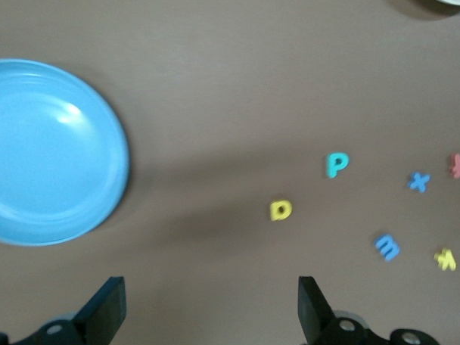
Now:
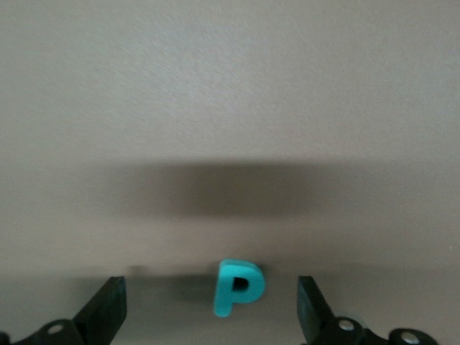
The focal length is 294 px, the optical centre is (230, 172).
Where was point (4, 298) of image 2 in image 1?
[239, 191]
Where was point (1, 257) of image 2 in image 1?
[236, 172]
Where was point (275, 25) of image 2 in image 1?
[334, 49]
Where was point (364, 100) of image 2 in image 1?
[373, 73]
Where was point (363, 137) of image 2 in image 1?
[375, 88]
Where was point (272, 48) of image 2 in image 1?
[334, 59]
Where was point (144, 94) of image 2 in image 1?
[287, 89]
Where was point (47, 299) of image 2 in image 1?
[257, 187]
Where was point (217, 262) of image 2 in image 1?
[325, 154]
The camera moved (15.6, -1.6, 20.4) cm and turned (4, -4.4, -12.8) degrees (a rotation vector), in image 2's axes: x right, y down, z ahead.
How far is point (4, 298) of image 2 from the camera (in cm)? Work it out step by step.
Match in image 1: (239, 191)
Lens distortion: small
With the camera's turn undone = (239, 191) rotated by (-4, 4.4, 12.8) degrees = (255, 216)
Parallax in x = 255 - 4 = 251 px
Pixels from centre = 255 - 230 = 25 px
Depth = (focal length * move right - pixels from centre * move ahead) / parallax = (294 * 15.6 - 25 * 20.4) / 251 = (4586.4 - 510) / 251 = 4076.4 / 251 = 16.2 cm
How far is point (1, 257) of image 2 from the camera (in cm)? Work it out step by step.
Match in image 1: (236, 172)
Lens distortion: small
With the camera's turn undone = (236, 172) rotated by (-4, 4.4, 12.8) degrees = (256, 196)
Parallax in x = 256 - 1 = 255 px
Pixels from centre = 256 - 230 = 26 px
Depth = (focal length * move right - pixels from centre * move ahead) / parallax = (294 * 15.6 - 26 * 20.4) / 255 = (4586.4 - 530.4) / 255 = 4056 / 255 = 15.9 cm
